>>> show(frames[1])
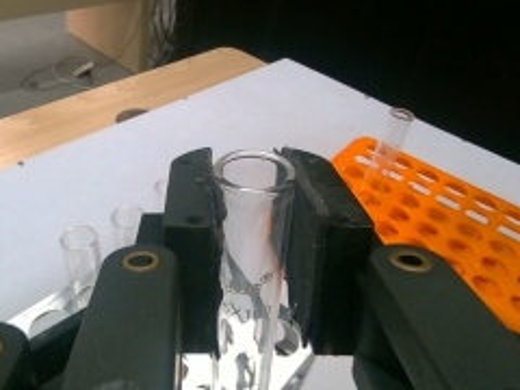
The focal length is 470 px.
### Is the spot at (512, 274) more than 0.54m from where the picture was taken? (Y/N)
N

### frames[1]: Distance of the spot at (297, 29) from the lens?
I'd say 1.36m.

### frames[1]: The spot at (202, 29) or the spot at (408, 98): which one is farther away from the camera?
The spot at (202, 29) sits farther back.

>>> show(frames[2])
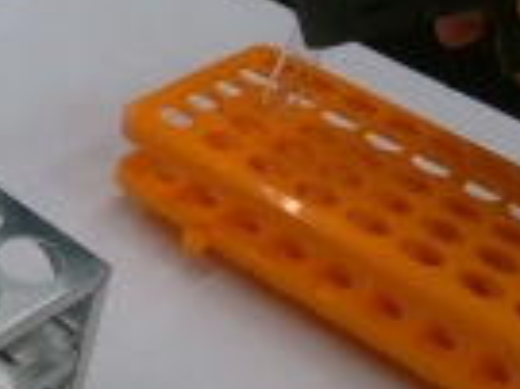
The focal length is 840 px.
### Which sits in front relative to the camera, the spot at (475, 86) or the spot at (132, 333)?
Pretty sure it's the spot at (132, 333).

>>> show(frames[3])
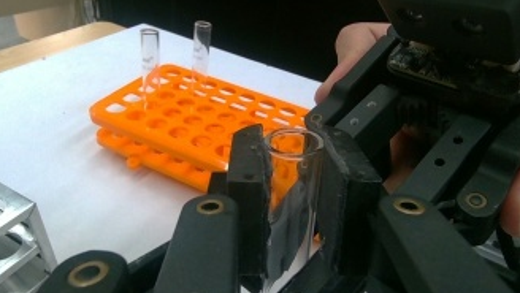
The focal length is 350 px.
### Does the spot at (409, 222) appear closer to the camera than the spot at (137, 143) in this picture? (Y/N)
Y

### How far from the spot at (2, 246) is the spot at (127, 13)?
Somewhere around 1.39m.

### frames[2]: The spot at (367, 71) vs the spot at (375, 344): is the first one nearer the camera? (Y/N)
N

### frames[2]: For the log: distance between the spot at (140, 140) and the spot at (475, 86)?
It's about 0.94m.

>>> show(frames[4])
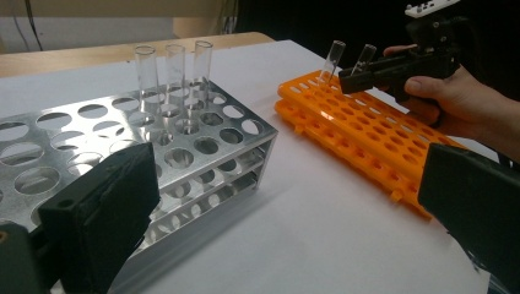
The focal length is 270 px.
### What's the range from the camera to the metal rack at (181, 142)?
0.18m from the camera.

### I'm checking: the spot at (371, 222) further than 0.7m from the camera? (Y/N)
N

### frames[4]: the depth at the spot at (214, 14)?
The depth is 1.77m.

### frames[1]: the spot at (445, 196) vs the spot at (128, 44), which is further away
the spot at (128, 44)

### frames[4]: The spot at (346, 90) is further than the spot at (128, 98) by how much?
The gap is 0.15m.

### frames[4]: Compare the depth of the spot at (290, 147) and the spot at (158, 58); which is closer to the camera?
Looks like the spot at (290, 147).

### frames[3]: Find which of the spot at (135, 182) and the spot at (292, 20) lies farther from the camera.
My answer is the spot at (292, 20).

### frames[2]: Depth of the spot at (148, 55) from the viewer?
Approximately 0.51m.

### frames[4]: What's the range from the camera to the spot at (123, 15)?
Its depth is about 1.44m.

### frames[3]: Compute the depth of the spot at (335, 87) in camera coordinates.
Close to 0.14m.

